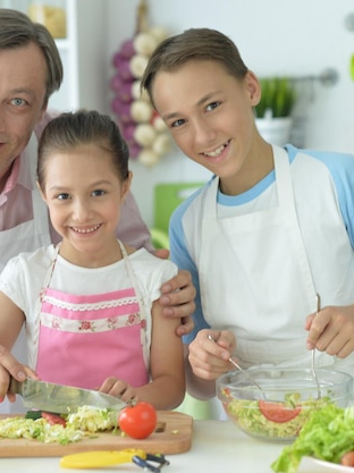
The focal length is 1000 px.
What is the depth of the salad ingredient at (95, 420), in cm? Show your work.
Opposite edges: (66, 416), (117, 425)
True size ≈ 8.4 cm
Size in the image = √((117 − 66)² + (425 − 416)²) = 52 px
Distance = focal length × true size / size in the image = 1000 × 8.4 / 52 = 161.5 cm
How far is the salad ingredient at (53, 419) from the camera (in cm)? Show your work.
Opposite edges: (41, 416), (66, 422)
True size ≈ 4.2 cm
Size in the image = √((66 − 41)² + (422 − 416)²) = 26 px
Distance = focal length × true size / size in the image = 1000 × 4.2 / 26 = 161.5 cm
